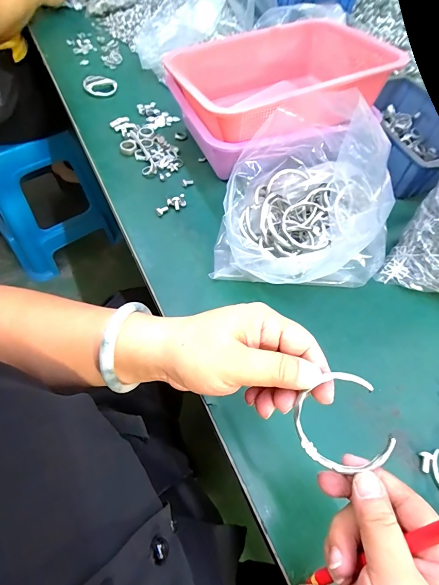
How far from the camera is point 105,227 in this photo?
3.879 feet

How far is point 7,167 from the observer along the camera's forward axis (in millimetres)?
915

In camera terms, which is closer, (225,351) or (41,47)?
(225,351)

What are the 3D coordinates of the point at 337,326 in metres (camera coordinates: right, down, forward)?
(0.141, 0.041, 0.383)

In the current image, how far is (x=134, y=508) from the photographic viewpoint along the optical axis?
182 millimetres

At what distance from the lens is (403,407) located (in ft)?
1.110

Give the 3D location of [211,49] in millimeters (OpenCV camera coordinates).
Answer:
(-13, -392, 514)

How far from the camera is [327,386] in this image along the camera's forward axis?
0.202m

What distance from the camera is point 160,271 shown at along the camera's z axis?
1.313 ft

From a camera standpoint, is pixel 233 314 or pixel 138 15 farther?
pixel 138 15

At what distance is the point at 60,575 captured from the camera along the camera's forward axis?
0.131 metres

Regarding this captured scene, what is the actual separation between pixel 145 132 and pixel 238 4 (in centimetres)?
51.9

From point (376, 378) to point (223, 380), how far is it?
0.779 ft

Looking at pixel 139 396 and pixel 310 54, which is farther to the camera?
pixel 310 54

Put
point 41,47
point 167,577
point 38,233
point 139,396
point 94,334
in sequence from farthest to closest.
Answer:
point 38,233 → point 41,47 → point 139,396 → point 94,334 → point 167,577

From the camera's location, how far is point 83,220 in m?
1.146

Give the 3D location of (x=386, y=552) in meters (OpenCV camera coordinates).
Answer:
(0.088, 0.137, 0.168)

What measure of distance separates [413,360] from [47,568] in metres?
0.380

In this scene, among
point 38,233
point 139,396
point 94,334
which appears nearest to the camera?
point 94,334

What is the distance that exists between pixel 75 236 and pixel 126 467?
43.95 inches

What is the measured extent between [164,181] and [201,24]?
0.420 metres

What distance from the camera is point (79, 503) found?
0.520 ft

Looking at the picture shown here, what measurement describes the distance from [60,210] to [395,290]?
5.560ft
